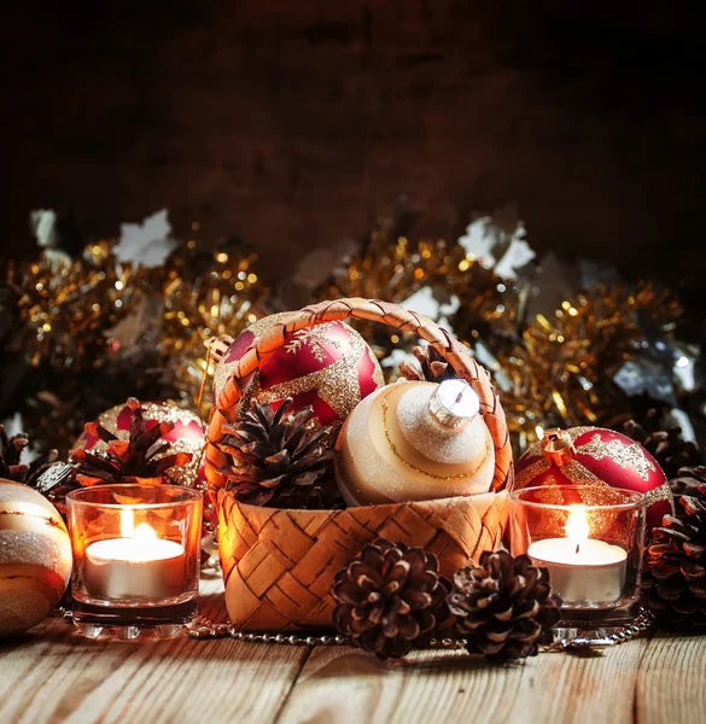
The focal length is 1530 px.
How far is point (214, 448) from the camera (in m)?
0.69
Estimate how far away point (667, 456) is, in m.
0.79
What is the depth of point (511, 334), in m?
0.98
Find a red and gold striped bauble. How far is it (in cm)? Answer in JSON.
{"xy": [596, 466], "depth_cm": 70.9}
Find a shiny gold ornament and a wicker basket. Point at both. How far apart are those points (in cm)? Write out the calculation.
Shiny gold ornament: pixel (414, 445), depth ≈ 65.4 cm
Wicker basket: pixel (330, 538), depth ≈ 65.1 cm
Offset across the image ≈ 5.3 cm
Depth offset = 65.4 - 65.1 = 0.3 cm
Distance = sqrt(offset across the image^2 + depth offset^2) = sqrt(5.3^2 + 0.3^2) = 5.3 cm
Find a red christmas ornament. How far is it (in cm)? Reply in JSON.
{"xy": [307, 369], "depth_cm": 70.2}
